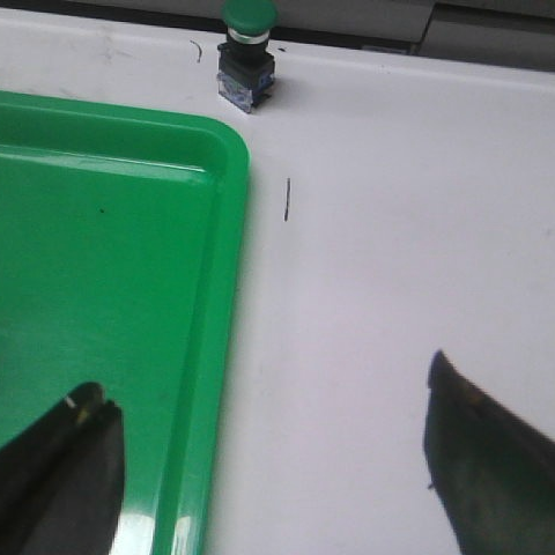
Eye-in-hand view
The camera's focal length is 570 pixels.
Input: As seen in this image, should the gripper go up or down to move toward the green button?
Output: Up.
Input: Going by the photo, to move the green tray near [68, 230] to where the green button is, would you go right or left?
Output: Right.
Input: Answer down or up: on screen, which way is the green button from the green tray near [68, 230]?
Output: Up.
